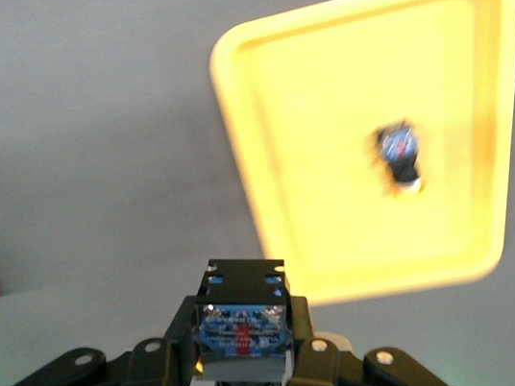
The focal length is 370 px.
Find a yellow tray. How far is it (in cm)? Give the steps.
Location: (420, 50)
Opposite edges: (243, 181), (512, 111)
Size in pixels = sqrt((512 - 243)^2 + (181 - 111)^2) = 278 px
Real size: about 26.9 cm
Depth = focal length * real size / size in pixels = 370 * 26.9 / 278 = 35.8 cm
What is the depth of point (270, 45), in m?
0.351
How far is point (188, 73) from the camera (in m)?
0.369
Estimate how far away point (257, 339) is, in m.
0.132
